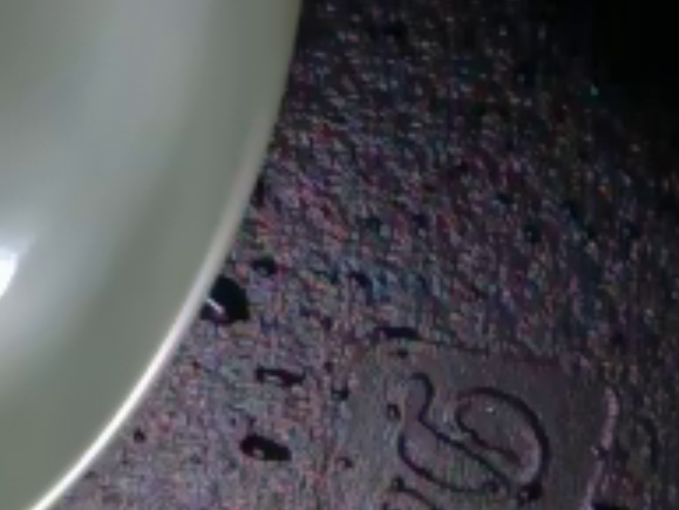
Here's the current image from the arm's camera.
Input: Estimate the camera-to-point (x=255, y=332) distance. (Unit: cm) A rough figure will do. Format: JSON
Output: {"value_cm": 12}
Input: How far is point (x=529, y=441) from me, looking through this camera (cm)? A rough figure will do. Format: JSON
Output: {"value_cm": 13}
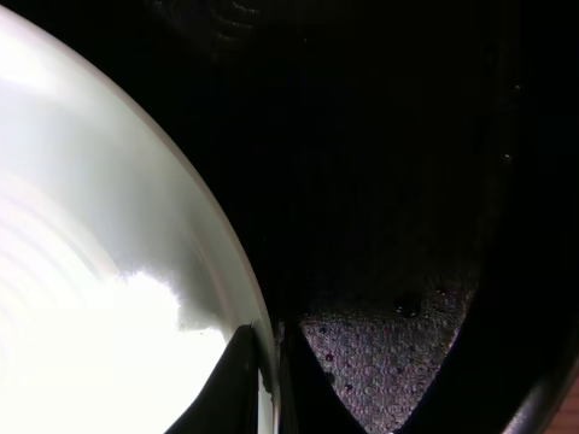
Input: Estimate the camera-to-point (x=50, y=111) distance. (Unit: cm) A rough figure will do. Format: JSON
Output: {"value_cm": 9}
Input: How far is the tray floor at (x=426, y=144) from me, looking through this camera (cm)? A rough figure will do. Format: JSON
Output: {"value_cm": 10}
